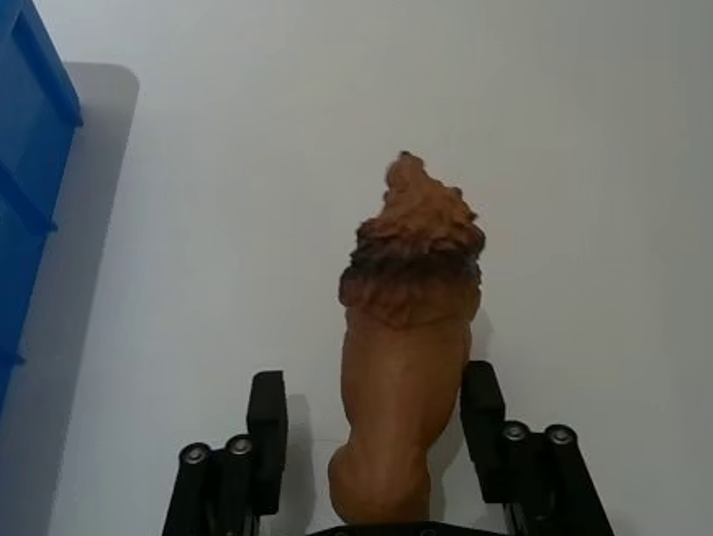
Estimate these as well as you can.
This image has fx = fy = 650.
> From the camera, how far is the spot at (640,251)?
[A] 21.8cm
[B] 12.2cm
A
> Find the distance between the lion doll at (404,358) and the spot at (640,251).
[A] 64.2cm
[B] 36.2cm
[C] 20.4cm
[D] 11.5cm
D
> What's the depth to the spot at (428,346)?
[A] 47.3cm
[B] 14.6cm
[C] 26.3cm
B
